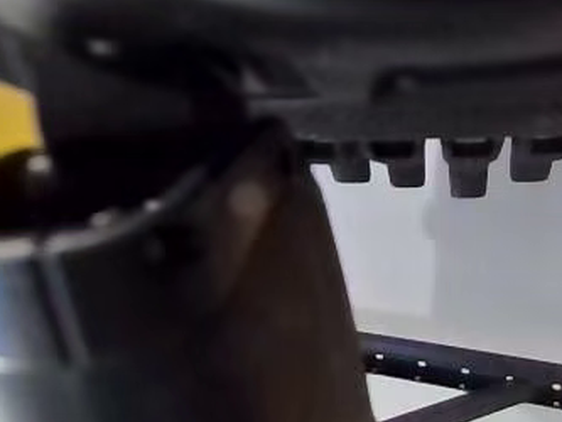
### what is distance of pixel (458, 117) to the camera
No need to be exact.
66 millimetres

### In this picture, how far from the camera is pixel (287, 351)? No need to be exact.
61 millimetres

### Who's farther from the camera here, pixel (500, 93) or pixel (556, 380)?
pixel (556, 380)

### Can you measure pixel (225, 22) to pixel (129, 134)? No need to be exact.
17 millimetres

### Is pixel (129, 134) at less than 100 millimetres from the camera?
yes

